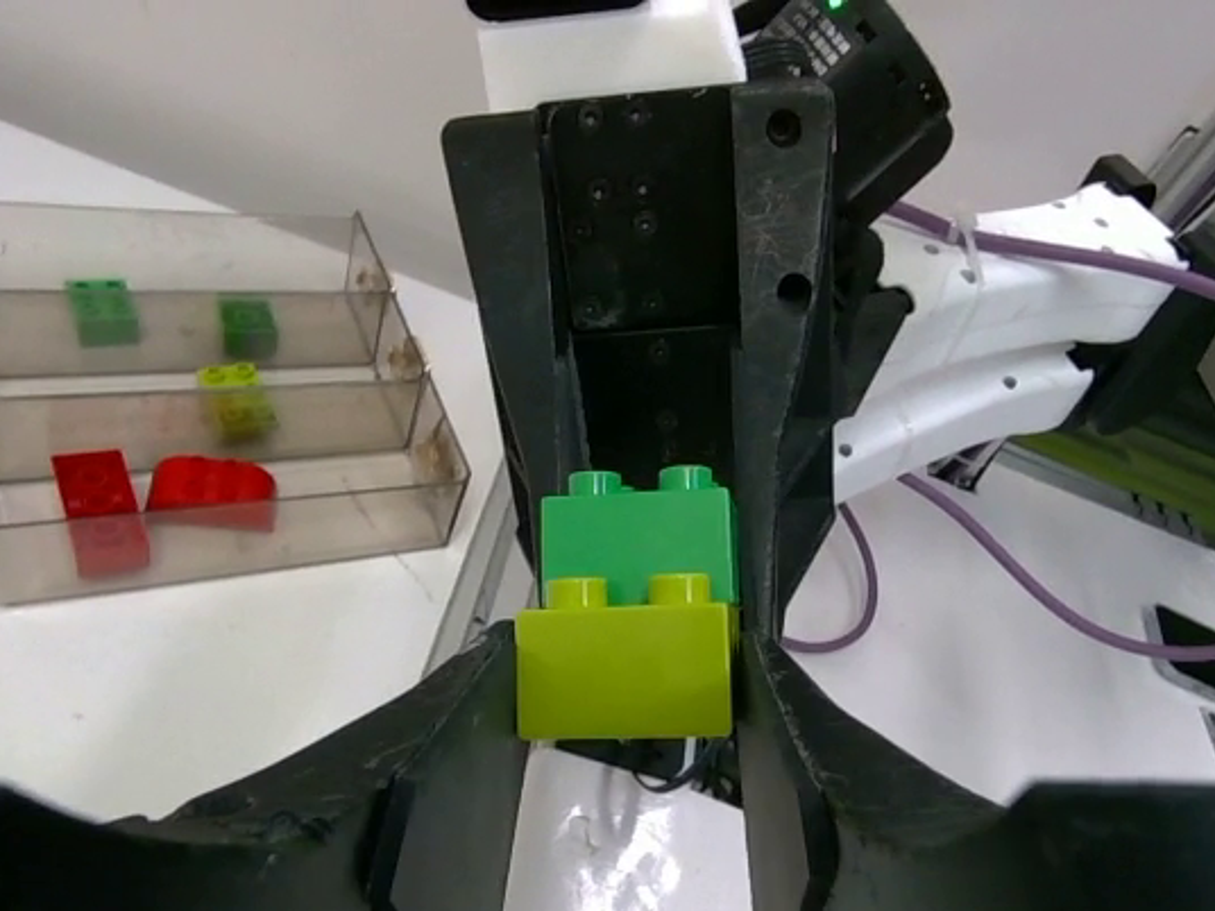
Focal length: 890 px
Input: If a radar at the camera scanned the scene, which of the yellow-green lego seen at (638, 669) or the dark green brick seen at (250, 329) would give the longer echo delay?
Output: The dark green brick.
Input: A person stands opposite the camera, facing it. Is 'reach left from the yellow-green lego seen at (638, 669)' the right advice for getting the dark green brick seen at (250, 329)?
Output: No.
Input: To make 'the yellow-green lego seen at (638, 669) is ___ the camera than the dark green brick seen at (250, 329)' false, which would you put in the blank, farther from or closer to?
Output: Farther from.
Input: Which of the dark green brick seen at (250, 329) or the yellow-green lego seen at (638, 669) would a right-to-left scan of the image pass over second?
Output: The dark green brick.
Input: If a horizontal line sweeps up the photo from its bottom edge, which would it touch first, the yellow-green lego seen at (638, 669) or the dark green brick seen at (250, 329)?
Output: The yellow-green lego.
